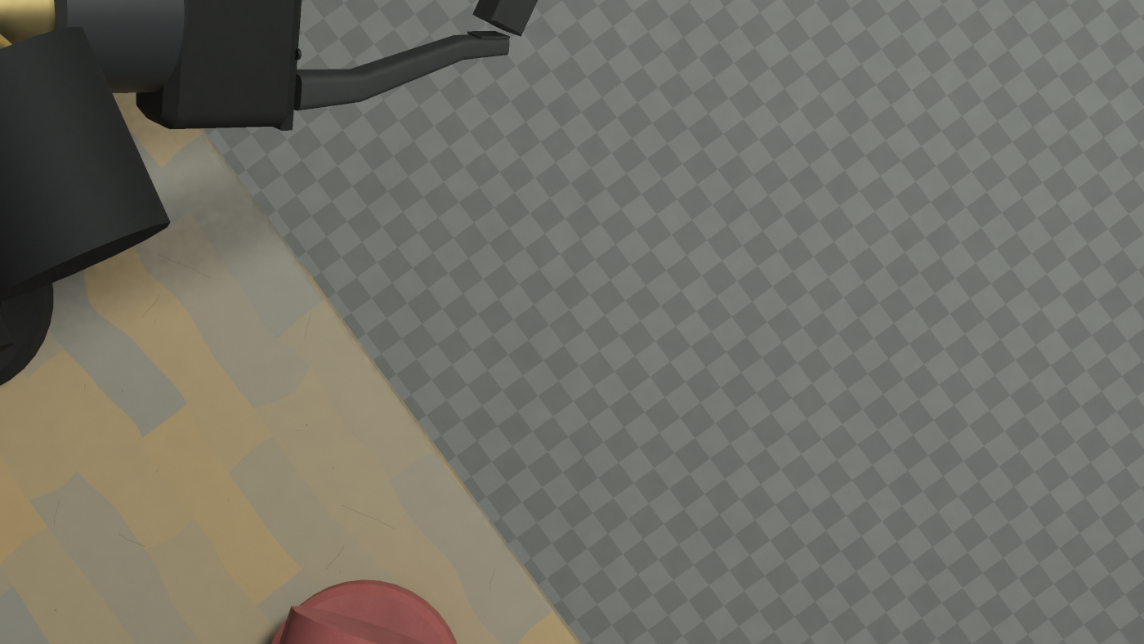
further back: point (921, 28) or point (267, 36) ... Point (921, 28)
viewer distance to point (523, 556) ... 2.5 meters
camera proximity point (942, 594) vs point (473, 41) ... Point (473, 41)
